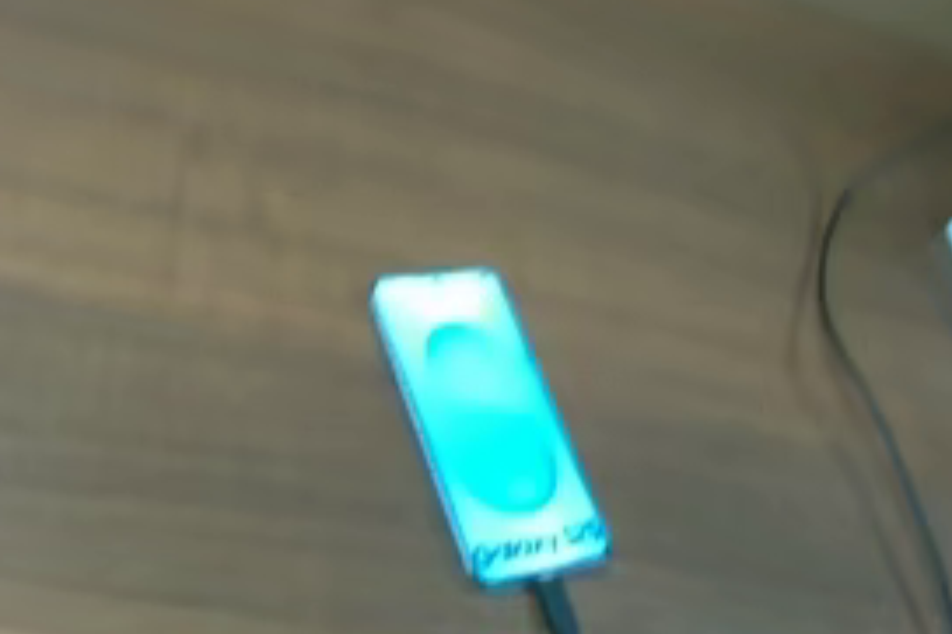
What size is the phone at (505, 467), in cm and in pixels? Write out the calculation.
Real span ≈ 14.5 cm
Edges: (436, 274), (545, 577)
Span in pixels = √((545 − 436)² + (577 − 274)²) = 322 px
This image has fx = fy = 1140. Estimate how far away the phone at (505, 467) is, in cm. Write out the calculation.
Distance = focal length × real span ÷ span in pixels = 1140 × 14.5 ÷ 322 = 51.3 cm
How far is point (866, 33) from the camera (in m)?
0.869
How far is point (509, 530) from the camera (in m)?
0.466
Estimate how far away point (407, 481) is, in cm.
46.9
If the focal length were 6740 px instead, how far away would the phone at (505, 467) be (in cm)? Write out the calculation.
Distance = focal length × real span ÷ span in pixels = 6740 × 14.5 ÷ 322 = 303.5 cm
